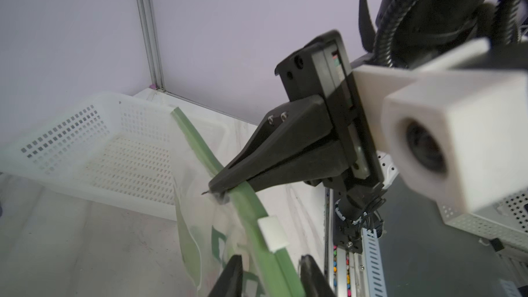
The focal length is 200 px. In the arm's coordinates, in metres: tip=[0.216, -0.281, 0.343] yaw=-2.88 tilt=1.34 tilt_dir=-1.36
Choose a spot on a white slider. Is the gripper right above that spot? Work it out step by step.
White slider: at (272, 233)
Going straight down, the gripper lands at: (274, 266)
Offset right in the picture ≈ -0.006 m
Offset up in the picture ≈ 0.005 m
Picture right, in the arm's axes = (cos(yaw), sin(yaw)) = (cos(-2.88), sin(-2.88)) = (-0.966, -0.259)
Picture up, in the arm's axes = (-sin(yaw), cos(yaw)) = (0.259, -0.966)
Move = offset right × picture right + offset up × picture up = -0.006 × (-0.966, -0.259) + 0.005 × (0.259, -0.966) = (0.007, -0.003) m
Goal = tip + move = (0.216, -0.281) + (0.007, -0.003) = (0.223, -0.284) m
Length of the move = √(0.007² + (-0.003)²) = 0.008 m
Lined up (within 0.02 m)? 0.008 < 0.02, so yes
